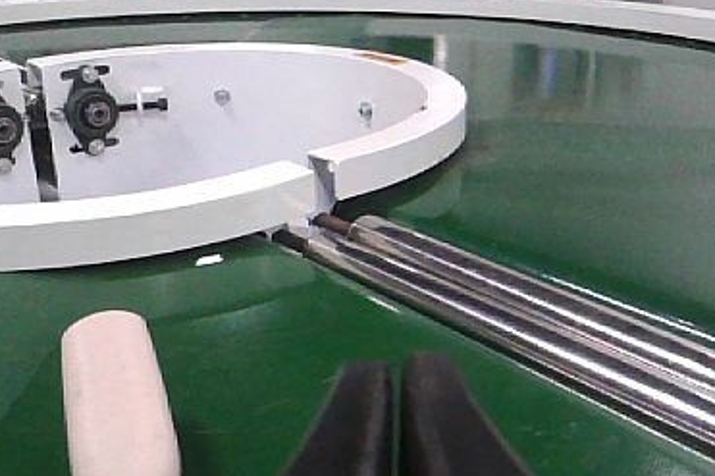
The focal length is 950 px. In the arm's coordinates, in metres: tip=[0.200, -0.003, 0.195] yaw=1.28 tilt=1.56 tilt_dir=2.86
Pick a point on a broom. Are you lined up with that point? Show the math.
Broom: pixel (120, 432)
Spot straight below the gripper: (388, 427)
Gap right in the picture ≈ -0.100 m
Gap up in the picture ≈ 0.197 m
Picture right, in the arm's axes = (cos(yaw), sin(yaw)) = (cos(1.28), sin(1.28)) = (0.287, 0.958)
Picture up, in the arm's axes = (-sin(yaw), cos(yaw)) = (-0.958, 0.287)
Move = gap right × picture right + gap up × picture up = -0.100 × (0.287, 0.958) + 0.197 × (-0.958, 0.287) = (-0.217, -0.039) m
Goal = tip + move = (0.200, -0.003) + (-0.217, -0.039) = (-0.017, -0.042) m
Length of the move = √((-0.217)² + (-0.039)²) = 0.220 m
Lined up (within 0.02 m)? 0.220 ≥ 0.02, so no
